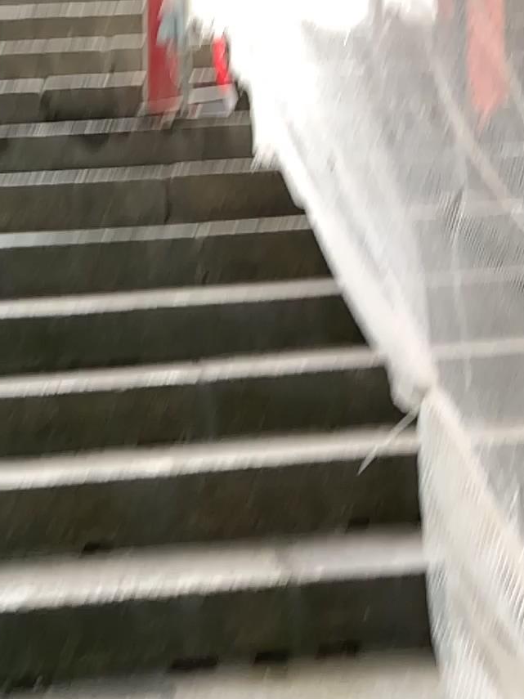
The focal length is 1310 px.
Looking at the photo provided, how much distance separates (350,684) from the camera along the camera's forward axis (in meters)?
2.43

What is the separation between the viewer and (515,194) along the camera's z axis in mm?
2438

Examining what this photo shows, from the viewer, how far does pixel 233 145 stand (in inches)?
172

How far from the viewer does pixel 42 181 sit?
4.13 m

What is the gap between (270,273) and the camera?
372 centimetres

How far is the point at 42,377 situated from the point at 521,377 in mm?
1329

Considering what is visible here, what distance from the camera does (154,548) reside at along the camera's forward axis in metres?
2.74

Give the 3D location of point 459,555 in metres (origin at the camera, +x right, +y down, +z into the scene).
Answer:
(0.39, 0.41, 2.60)

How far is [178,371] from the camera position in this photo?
3.28 meters

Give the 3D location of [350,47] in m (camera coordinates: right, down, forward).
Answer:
(0.22, -0.75, 3.33)

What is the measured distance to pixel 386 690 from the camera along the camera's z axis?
240cm

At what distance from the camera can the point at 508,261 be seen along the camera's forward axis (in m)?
2.48

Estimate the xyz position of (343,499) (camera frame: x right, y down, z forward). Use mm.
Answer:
(179, 331, 2862)
